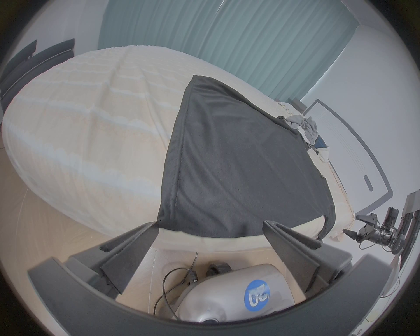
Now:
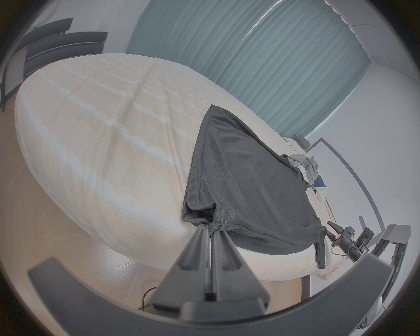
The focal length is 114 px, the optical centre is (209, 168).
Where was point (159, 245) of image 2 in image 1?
[153, 216]
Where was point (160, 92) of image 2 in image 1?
[136, 73]
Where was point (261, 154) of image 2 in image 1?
[254, 116]
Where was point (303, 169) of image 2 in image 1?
[302, 130]
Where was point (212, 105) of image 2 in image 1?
[194, 76]
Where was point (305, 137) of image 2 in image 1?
[300, 100]
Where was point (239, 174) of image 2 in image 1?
[232, 134]
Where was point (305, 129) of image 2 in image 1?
[299, 92]
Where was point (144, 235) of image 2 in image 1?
[136, 207]
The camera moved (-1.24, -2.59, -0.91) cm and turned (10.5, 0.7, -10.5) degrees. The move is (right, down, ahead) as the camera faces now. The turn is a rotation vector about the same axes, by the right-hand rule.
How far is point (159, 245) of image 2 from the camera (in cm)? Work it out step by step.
In image 1: (153, 216)
Lens distortion: too large to triangulate
Depth ≈ 9.5 cm
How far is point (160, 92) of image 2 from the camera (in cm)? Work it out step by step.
In image 1: (136, 73)
Lens distortion: too large to triangulate
Depth ≈ 24.7 cm
